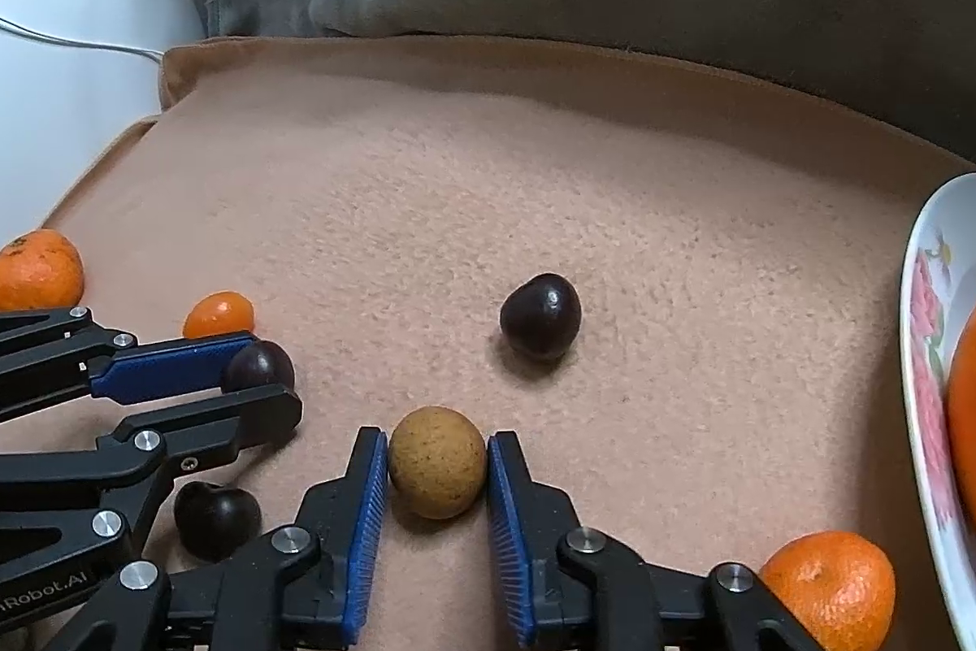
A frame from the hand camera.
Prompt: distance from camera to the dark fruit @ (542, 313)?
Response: 130 mm

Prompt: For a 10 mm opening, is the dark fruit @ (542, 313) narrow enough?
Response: No

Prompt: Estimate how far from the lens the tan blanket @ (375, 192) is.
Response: 203 mm

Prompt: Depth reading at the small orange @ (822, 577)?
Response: 65 mm

